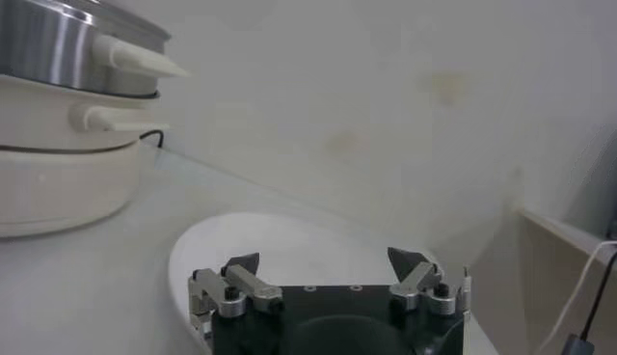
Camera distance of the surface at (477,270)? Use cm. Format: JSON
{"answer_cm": 69.8}
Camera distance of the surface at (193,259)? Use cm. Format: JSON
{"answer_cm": 32.4}
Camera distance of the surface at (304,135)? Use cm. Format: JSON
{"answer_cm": 65.5}
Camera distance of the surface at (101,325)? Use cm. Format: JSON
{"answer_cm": 24.0}
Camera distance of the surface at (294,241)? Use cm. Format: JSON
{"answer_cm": 46.4}
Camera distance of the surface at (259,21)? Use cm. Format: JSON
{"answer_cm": 62.0}
